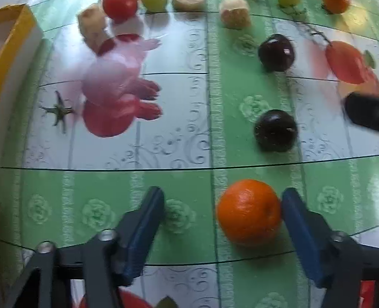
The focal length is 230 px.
Find which of the surface at (78, 247) and the surface at (331, 106) lies farther from the camera.
(A) the surface at (331, 106)
(B) the surface at (78, 247)
A

How long would a straight line from the surface at (371, 270) to the dark plum at (275, 129) be?
(A) 9.3 centimetres
(B) 5.6 centimetres
A

Need the closer of the dark plum at (275, 129) and the surface at (225, 110) to the camera.
(A) the dark plum at (275, 129)
(B) the surface at (225, 110)
A

Depth to the fruit-print tablecloth at (114, 184), please.
(A) 39.6 centimetres
(B) 23.2 centimetres
(C) 8.0 centimetres
(D) 13.6 centimetres
D

Can you tell how far the surface at (170, 79) is from the camera?
(A) 15.3 centimetres
(B) 9.4 centimetres
(C) 24.9 centimetres
(D) 5.8 centimetres
A

